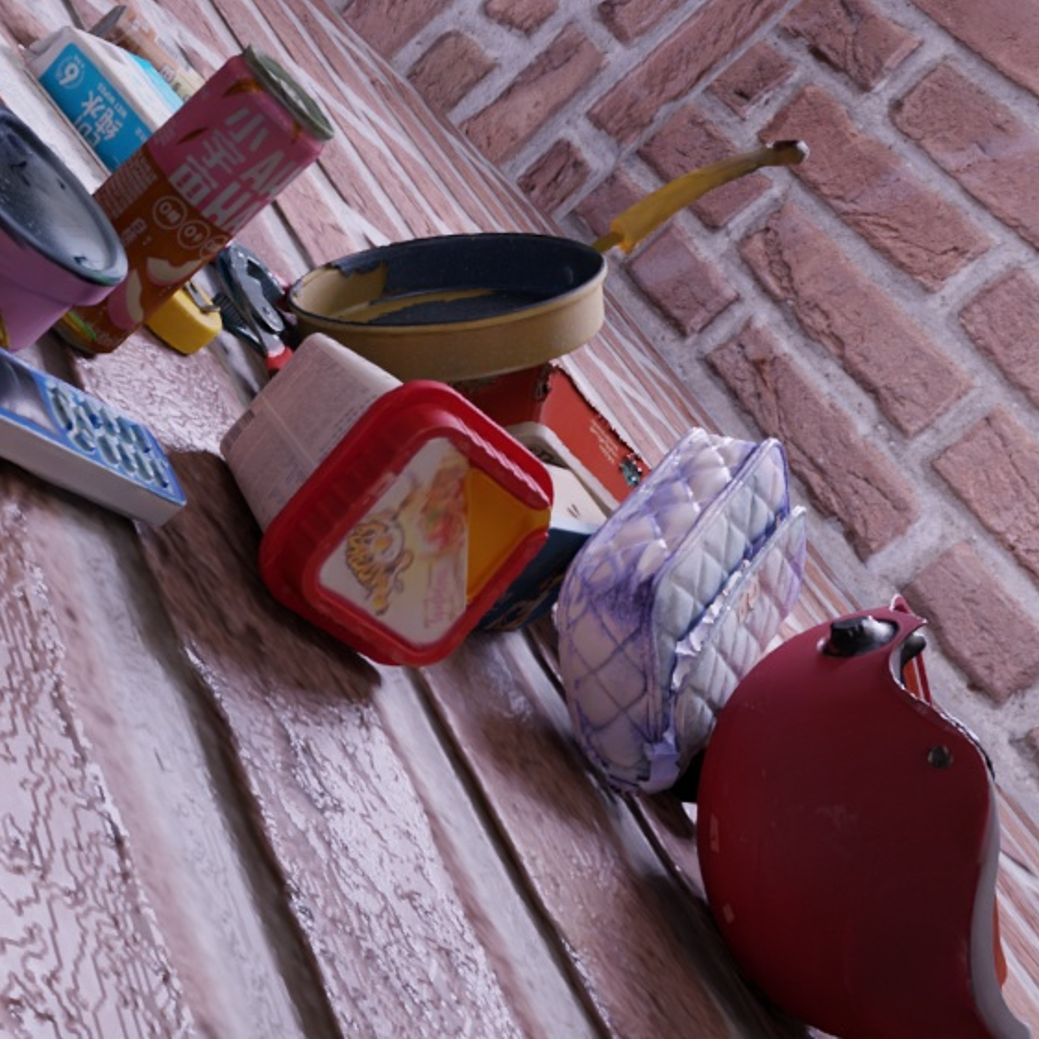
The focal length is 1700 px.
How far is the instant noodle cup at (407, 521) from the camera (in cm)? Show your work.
Opposite edges: (251, 403), (497, 601)
True span ≈ 14.3 cm
Span in the image = sqrt((497 - 251)^2 + (601 - 403)^2) = 316 px
Distance from the camera = focal length * true span / span in the image = 1700 * 14.3 / 316 = 76.9 cm
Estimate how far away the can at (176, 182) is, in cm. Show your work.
Opposite edges: (55, 331), (307, 90)
True span ≈ 15.3 cm
Span in the image = sqrt((307 - 55)^2 + (331 - 90)^2) = 349 px
Distance from the camera = focal length * true span / span in the image = 1700 * 15.3 / 349 = 74.5 cm
